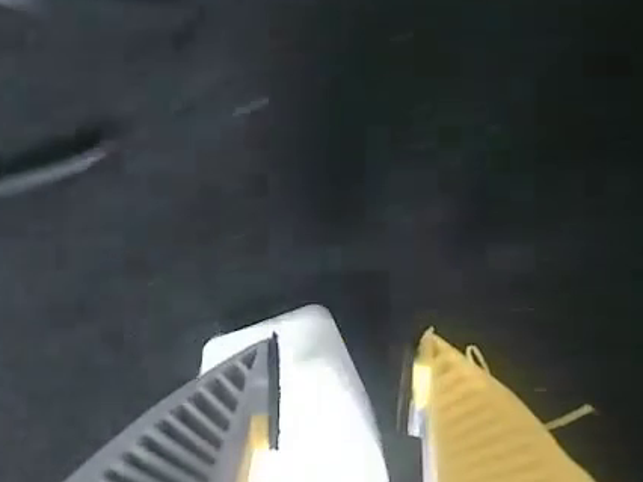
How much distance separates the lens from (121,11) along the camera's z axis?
11.6cm

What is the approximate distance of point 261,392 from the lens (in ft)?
0.370

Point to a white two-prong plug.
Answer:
(313, 423)

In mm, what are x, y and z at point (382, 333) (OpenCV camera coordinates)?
(14, 21, 155)

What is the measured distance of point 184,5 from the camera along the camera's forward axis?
0.380 feet

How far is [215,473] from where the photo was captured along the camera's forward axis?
9.4 cm

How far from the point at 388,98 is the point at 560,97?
0.104 feet

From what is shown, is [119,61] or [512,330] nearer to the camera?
[119,61]

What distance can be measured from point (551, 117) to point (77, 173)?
3.53 inches

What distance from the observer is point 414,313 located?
0.500 ft

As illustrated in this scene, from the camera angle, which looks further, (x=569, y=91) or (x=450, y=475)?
(x=569, y=91)

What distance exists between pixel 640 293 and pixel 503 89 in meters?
0.061

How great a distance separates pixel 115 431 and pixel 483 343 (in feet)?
0.304

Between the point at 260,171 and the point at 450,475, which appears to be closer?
the point at 450,475

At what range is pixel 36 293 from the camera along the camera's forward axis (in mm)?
148

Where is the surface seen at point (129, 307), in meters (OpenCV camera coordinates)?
(-0.042, 0.014, 0.150)

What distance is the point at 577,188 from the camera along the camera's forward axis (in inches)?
5.36

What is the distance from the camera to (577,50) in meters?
0.121
